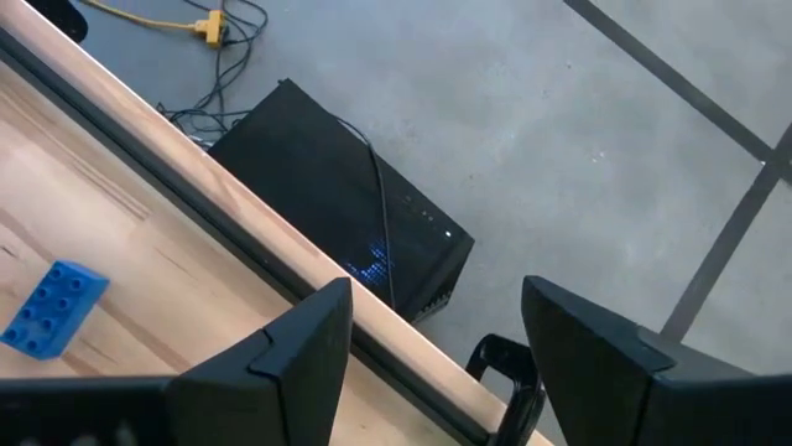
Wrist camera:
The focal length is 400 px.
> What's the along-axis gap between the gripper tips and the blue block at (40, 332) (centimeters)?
14.1 cm along the approach axis.
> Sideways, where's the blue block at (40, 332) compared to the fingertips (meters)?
Roughly 0.270 m to the left for the blue block at (40, 332).
